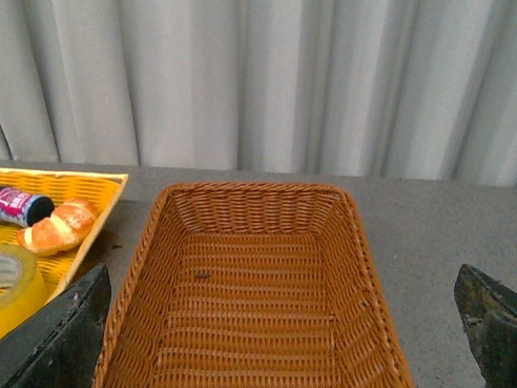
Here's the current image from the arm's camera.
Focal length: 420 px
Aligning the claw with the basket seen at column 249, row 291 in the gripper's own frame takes 0.1 inches right and 10.5 inches down.
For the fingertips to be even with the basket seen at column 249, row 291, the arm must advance 10.3 inches.
